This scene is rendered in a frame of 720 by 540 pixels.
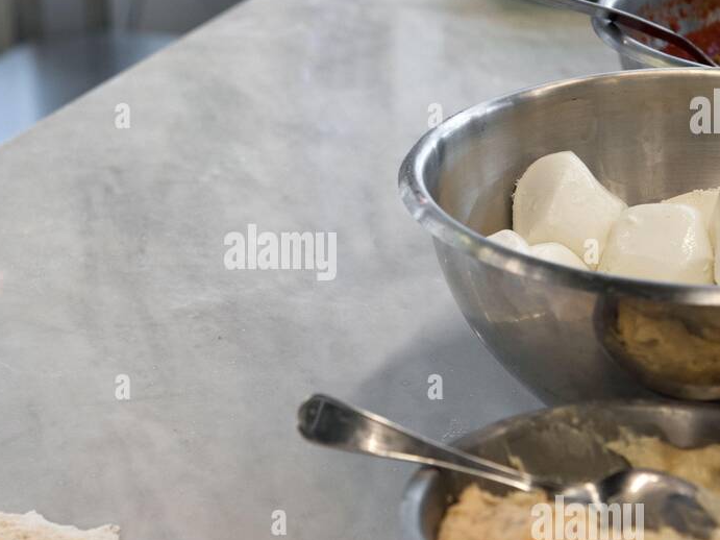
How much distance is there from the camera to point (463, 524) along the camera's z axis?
0.82m

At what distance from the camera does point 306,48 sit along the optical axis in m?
1.86

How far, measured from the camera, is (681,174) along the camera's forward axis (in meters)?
1.17

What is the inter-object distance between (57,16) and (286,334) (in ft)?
8.69

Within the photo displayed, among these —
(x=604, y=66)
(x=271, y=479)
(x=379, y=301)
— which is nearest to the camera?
(x=271, y=479)

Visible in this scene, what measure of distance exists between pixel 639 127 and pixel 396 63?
0.67 meters

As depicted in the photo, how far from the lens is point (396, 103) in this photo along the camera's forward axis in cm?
167

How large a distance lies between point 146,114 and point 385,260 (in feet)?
1.49

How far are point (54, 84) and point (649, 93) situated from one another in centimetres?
259

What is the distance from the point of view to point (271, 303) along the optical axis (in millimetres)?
1236

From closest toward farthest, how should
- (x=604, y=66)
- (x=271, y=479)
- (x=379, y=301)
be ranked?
(x=271, y=479) < (x=379, y=301) < (x=604, y=66)

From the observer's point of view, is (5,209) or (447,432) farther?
(5,209)

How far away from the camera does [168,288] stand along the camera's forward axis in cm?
126

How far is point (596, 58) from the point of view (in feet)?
5.92

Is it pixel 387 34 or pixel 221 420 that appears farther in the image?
pixel 387 34

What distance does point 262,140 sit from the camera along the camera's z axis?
1.57 m

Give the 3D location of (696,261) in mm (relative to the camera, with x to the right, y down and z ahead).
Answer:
(229, -6, 998)

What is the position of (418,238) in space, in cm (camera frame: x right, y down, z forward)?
(5, -3, 136)

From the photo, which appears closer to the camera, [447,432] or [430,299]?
[447,432]

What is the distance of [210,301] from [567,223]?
1.11 feet

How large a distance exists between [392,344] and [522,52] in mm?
761

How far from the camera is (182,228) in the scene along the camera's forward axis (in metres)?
1.37

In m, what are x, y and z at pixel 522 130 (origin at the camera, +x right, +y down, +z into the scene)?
(0.13, -0.11, 1.13)
